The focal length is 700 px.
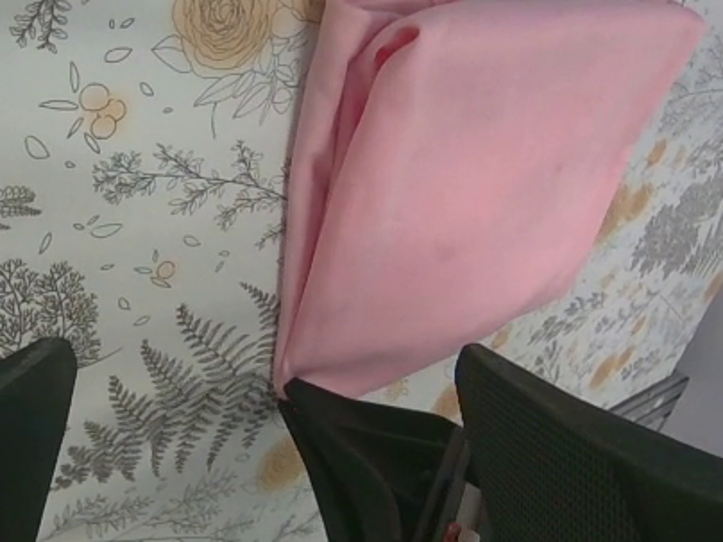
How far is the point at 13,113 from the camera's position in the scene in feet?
0.601

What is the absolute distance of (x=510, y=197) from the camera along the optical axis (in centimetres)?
35.1

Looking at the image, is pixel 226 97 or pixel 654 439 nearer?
pixel 654 439

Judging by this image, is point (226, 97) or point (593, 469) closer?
point (593, 469)

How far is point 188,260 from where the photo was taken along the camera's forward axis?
25.5 cm

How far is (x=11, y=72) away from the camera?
0.583ft

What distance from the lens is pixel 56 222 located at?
0.209m

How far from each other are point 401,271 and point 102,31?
0.559 feet

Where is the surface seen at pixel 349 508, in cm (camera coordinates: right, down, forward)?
(-0.5, 9.4, 27.8)

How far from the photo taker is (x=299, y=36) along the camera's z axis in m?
0.244

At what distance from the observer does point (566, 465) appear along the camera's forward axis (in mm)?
98

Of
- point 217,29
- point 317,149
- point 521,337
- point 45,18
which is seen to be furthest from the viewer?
point 521,337

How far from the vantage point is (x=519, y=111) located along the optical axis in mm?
315

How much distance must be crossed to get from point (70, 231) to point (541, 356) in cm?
41.5

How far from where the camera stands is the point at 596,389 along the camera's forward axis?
2.282ft

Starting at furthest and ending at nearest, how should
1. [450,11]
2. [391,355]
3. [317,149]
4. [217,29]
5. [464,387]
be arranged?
[391,355], [317,149], [450,11], [217,29], [464,387]

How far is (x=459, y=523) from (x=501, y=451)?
0.133 metres

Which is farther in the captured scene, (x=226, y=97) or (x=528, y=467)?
(x=226, y=97)

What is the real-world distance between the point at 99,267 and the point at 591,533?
7.20 inches

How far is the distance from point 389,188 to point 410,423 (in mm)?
104

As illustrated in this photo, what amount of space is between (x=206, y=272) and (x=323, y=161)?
62 millimetres

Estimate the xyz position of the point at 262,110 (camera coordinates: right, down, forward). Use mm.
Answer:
(-35, -57, 247)

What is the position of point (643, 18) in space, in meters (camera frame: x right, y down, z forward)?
(0.133, -0.120, 0.352)
